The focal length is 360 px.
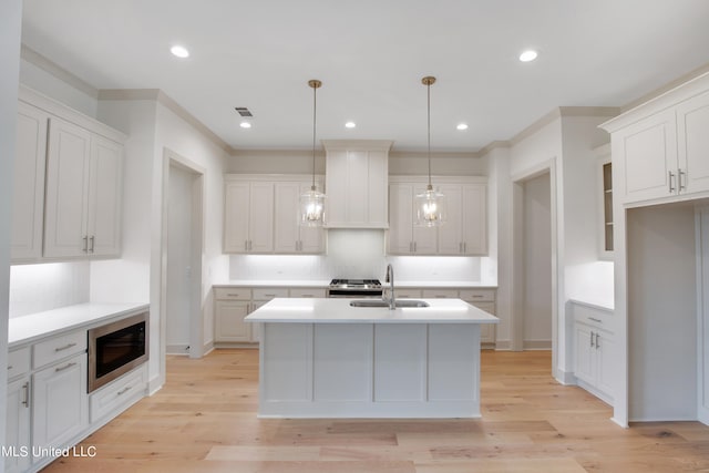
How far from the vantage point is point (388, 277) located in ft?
10.3

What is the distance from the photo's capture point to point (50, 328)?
2346 mm

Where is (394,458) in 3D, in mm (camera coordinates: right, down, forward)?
(274, 1499, 2408)

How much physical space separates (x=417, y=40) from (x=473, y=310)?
2136 millimetres

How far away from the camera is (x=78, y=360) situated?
99.3 inches

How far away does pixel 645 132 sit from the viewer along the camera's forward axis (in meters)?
2.70

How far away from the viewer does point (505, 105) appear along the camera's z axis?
375cm

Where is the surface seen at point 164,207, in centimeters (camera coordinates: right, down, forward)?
(-190, -29, 356)

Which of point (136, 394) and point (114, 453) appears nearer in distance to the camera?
point (114, 453)

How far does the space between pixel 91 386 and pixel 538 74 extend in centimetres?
435

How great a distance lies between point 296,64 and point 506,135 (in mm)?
3091

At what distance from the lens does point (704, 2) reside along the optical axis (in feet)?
7.09

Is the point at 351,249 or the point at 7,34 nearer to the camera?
the point at 7,34

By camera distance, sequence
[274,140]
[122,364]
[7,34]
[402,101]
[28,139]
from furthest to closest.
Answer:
[274,140] > [402,101] > [122,364] > [28,139] > [7,34]

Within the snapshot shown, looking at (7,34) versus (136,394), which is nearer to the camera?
(7,34)

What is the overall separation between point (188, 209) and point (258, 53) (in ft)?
8.33

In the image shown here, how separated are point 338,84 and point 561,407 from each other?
3572 mm

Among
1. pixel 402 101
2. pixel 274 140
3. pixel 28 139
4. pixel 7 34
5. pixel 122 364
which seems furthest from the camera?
pixel 274 140

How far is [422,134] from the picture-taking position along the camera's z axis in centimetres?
472

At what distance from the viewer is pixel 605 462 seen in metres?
2.38

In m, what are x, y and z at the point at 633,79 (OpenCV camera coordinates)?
(2.45, -1.38, 3.13)

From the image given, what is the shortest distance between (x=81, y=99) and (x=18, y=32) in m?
2.79

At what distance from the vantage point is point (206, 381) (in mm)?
3775
